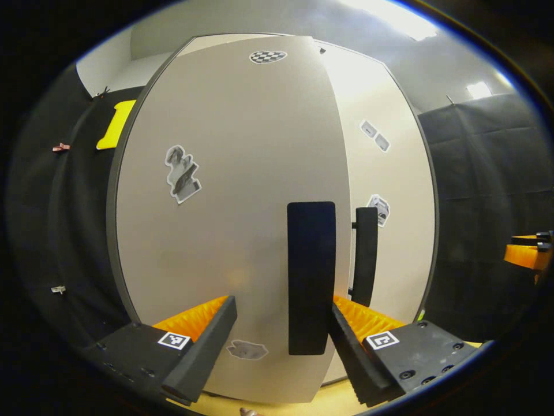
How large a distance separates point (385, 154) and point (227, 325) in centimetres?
30.5

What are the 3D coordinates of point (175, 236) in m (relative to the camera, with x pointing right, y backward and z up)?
(-0.095, -0.153, -0.030)

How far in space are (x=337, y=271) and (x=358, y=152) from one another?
17.4cm

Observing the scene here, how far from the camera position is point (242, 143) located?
0.523ft

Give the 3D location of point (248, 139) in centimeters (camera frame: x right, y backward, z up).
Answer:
(-2.7, -16.0, 7.2)

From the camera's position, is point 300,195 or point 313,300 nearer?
point 313,300

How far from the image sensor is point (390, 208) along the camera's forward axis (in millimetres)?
227

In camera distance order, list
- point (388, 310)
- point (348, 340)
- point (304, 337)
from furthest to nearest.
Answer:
point (388, 310)
point (304, 337)
point (348, 340)

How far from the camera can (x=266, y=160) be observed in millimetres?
158

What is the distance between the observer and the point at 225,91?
0.540 feet

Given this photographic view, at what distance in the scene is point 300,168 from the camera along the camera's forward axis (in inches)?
6.18

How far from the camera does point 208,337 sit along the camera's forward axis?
2.86 inches

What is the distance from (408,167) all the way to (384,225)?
0.424 feet

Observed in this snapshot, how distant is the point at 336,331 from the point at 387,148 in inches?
11.04

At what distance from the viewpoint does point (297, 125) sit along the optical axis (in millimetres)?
161

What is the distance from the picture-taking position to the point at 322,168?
0.157 metres

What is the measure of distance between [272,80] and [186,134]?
0.393 feet

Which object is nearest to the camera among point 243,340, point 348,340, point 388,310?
point 348,340

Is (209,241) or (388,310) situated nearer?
(209,241)

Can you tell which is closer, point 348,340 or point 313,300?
point 348,340

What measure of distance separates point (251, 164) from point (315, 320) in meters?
0.154

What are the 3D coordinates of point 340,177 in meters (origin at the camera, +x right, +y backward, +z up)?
(0.057, -0.156, 0.031)

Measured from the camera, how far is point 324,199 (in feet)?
0.504
